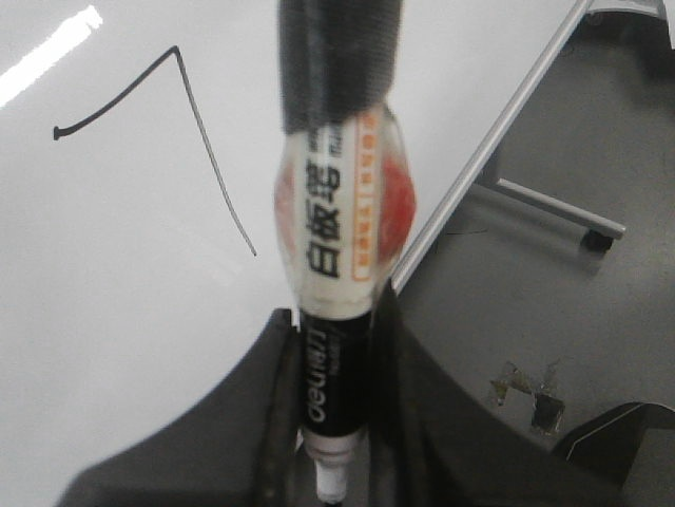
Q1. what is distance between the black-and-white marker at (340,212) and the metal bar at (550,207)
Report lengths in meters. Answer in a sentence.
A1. The distance separating the black-and-white marker at (340,212) and the metal bar at (550,207) is roughly 1.151 meters.

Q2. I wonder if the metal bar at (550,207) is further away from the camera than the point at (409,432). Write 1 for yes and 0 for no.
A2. 1

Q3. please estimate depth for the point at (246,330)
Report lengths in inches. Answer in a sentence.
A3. The point at (246,330) has a depth from the camera of 14.3 inches.

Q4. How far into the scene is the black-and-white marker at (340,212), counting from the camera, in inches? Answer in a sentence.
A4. Looking through the camera, the black-and-white marker at (340,212) is about 3.6 inches away.

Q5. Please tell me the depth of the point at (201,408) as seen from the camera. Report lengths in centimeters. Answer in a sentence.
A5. The distance from the camera to the point at (201,408) is 7.9 centimeters.

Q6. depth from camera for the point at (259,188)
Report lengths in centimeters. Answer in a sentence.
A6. Measured from the camera, the point at (259,188) is 36.0 centimeters away.

